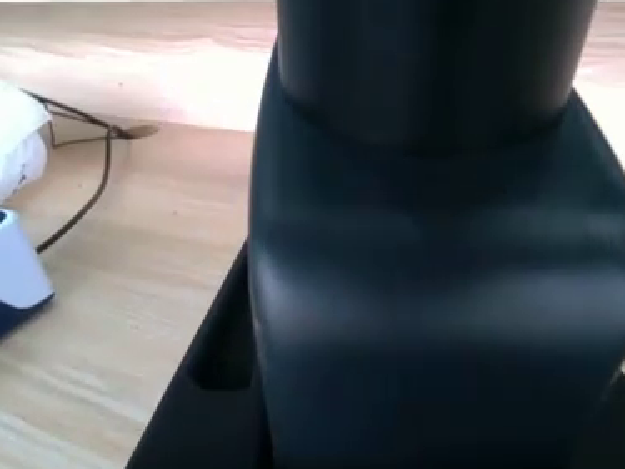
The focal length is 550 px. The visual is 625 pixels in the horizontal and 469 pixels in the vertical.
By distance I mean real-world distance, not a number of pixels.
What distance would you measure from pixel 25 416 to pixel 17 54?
63.7 centimetres

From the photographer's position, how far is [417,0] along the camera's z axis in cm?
4.8

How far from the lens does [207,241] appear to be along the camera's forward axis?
1.460 feet

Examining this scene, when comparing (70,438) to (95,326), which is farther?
(95,326)

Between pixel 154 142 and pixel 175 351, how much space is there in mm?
372

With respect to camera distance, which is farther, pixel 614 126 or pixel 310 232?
pixel 614 126

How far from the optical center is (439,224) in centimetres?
5.2

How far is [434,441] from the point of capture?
0.06 metres

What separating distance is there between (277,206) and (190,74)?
2.098 feet

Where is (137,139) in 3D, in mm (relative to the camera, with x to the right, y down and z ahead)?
(-203, -110, 665)

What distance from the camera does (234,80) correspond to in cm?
62.8

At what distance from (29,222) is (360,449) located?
0.50m

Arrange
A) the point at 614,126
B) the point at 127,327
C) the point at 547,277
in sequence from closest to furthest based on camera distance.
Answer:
the point at 547,277, the point at 127,327, the point at 614,126

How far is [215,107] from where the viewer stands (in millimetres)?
657

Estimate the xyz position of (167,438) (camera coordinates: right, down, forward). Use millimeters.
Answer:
(-19, 27, 75)

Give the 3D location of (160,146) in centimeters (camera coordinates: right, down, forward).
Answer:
(-16.9, -9.8, 63.6)

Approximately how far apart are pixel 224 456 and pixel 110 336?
0.30 metres

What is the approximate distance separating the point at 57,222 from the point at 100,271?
10.1 centimetres

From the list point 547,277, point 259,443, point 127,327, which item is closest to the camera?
point 547,277

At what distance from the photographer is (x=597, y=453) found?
0.230 feet

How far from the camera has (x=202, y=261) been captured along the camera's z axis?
0.42 m

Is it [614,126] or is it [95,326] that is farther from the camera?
[614,126]

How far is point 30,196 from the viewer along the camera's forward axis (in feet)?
1.79
